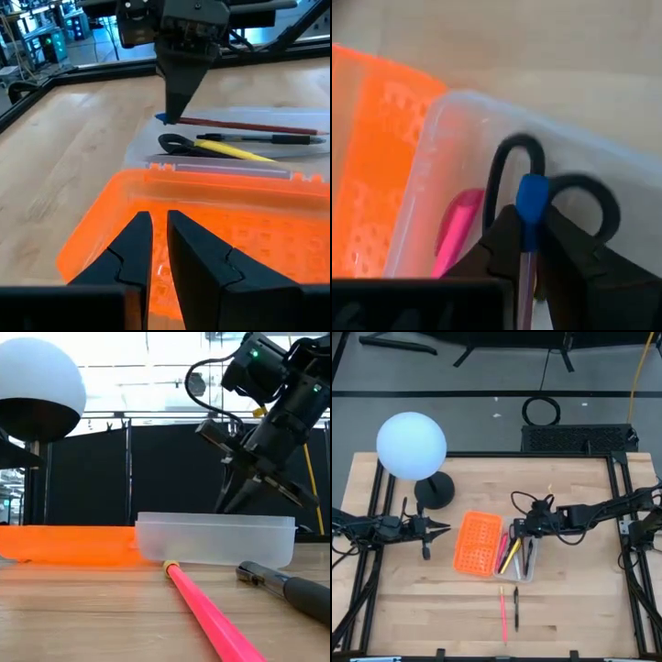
- Which one is closer up, the black pen at (273, 140) or point (321, 188)?
A. the black pen at (273, 140)
B. point (321, 188)
- B.
- Can you tell me whether point (190, 182) or the yellow pencil at (236, 150) is closer to the camera?
A. the yellow pencil at (236, 150)
B. point (190, 182)
- B.
- Which one's further back, point (99, 278) or point (38, 182)?
A. point (38, 182)
B. point (99, 278)
- A.
- What depth would a depth sensor at the camera report for point (171, 306)?
A. 29cm
B. 21cm
C. 41cm
- B.
